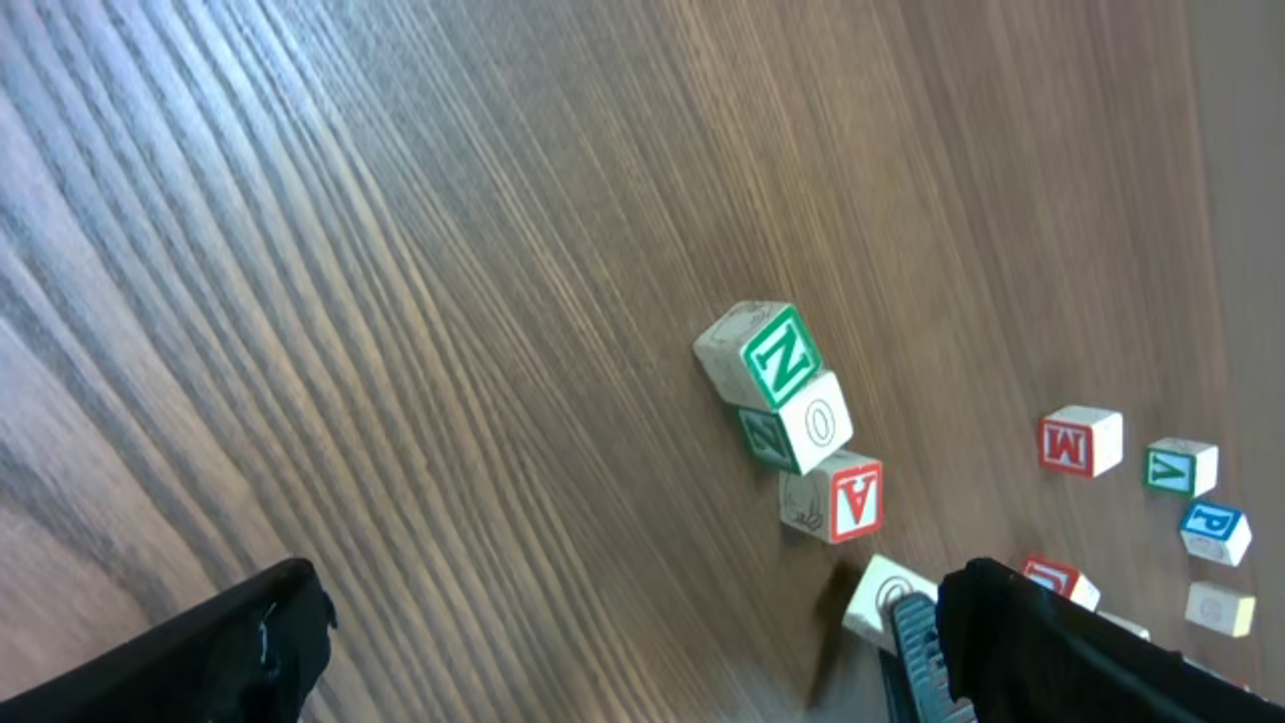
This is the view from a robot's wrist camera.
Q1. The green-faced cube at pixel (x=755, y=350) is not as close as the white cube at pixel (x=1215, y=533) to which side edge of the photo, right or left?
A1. right

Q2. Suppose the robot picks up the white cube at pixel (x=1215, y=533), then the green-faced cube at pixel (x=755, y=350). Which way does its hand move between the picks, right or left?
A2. left

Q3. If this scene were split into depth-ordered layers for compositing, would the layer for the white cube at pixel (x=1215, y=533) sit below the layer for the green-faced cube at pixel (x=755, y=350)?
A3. yes

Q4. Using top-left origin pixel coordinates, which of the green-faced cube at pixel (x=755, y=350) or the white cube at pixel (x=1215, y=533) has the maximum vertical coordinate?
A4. the white cube

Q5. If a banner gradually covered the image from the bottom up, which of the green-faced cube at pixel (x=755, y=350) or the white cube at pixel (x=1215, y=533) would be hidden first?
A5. the white cube

